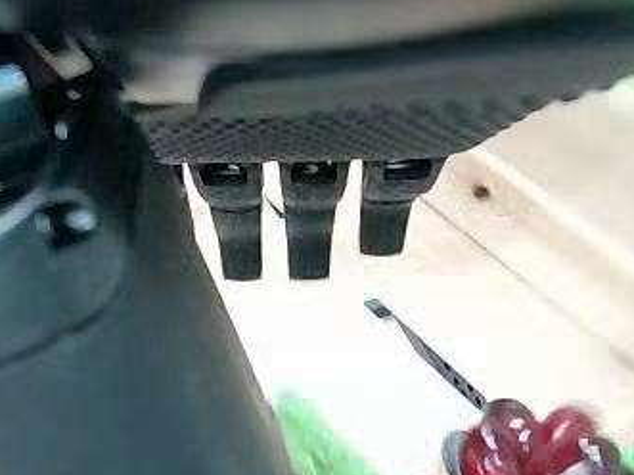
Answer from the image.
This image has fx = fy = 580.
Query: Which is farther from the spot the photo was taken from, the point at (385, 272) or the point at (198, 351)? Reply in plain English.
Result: Checking the point at (385, 272) against the point at (198, 351), the farther from the camera turns out to be the point at (385, 272).
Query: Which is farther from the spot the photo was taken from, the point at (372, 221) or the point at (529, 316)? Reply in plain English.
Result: Checking the point at (372, 221) against the point at (529, 316), the farther from the camera turns out to be the point at (529, 316).
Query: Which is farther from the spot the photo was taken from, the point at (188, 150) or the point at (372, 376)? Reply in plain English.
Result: Checking the point at (188, 150) against the point at (372, 376), the farther from the camera turns out to be the point at (372, 376).
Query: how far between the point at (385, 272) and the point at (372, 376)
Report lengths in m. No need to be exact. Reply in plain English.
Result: Measured point to point, the point at (385, 272) and the point at (372, 376) are 0.05 metres apart.
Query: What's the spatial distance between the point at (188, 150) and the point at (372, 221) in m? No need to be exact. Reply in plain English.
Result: The real-world distance between the point at (188, 150) and the point at (372, 221) is approximately 0.08 metres.
